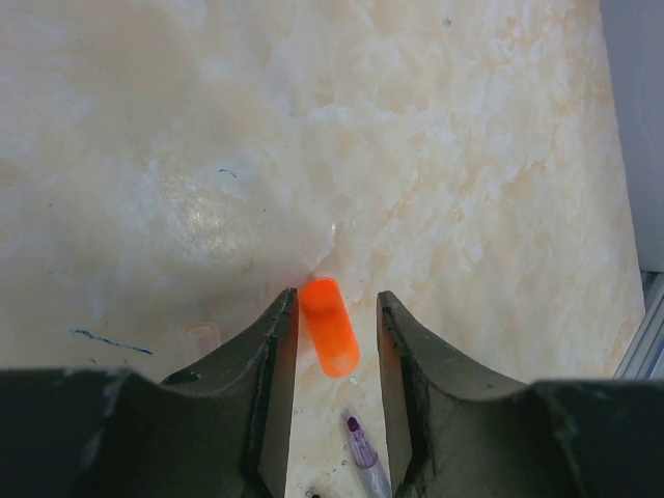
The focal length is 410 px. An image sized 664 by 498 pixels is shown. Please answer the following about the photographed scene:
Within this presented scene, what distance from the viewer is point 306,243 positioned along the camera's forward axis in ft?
0.540

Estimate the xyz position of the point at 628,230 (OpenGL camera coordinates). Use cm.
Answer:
(26.9, 1.7, -37.1)

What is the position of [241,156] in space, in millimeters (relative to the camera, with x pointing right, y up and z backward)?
(-34, 33, -145)

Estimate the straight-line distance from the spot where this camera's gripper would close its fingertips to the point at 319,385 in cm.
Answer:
4.9

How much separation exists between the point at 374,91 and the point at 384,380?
0.397ft

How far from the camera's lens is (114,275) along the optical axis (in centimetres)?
12.4

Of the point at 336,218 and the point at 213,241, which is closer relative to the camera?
the point at 213,241

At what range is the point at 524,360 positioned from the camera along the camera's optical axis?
28.1 cm

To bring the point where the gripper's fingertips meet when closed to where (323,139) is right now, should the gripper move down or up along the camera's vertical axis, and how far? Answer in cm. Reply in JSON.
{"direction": "up", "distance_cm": 6.4}

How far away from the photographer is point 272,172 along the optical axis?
152 millimetres

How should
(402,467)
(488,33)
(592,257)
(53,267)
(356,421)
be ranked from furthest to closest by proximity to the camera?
1. (592,257)
2. (488,33)
3. (356,421)
4. (53,267)
5. (402,467)

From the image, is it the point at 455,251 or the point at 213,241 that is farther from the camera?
the point at 455,251

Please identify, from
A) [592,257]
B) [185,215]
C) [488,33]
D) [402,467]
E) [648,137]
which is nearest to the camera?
[402,467]

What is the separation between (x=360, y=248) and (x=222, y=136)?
7.6cm

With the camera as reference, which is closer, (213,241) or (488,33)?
(213,241)

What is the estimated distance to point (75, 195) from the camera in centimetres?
11.6

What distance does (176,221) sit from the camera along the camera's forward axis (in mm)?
134

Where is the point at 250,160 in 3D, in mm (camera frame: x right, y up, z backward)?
(-31, 32, -147)

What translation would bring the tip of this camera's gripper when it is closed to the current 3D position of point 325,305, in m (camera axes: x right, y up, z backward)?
(-0.006, -0.002, -0.006)

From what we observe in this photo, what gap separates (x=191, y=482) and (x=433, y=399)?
1.41 inches

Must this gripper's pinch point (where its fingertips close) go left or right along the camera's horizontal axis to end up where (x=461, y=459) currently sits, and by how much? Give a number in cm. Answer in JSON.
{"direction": "right", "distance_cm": 1.7}

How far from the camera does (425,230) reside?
20.6 cm

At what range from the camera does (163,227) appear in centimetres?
13.1

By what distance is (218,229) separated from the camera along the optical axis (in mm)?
143

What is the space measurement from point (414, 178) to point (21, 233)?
0.509 ft

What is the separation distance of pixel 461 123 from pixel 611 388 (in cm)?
20.1

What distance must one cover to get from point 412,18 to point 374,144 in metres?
0.064
